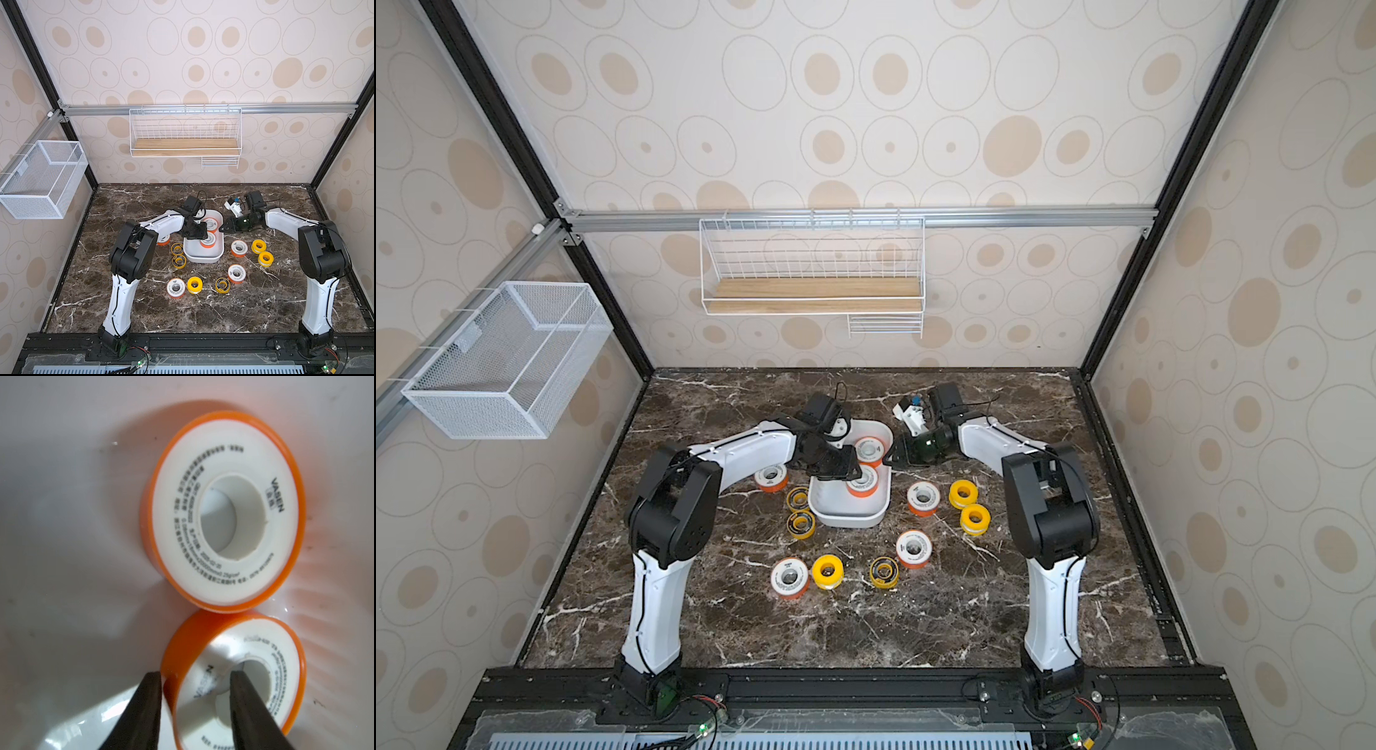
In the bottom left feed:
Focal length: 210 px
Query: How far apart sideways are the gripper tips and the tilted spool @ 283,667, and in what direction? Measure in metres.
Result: Right: 0.042 m
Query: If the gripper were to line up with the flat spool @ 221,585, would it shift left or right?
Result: Right
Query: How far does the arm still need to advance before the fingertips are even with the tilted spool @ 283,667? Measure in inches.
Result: About 0.2 in
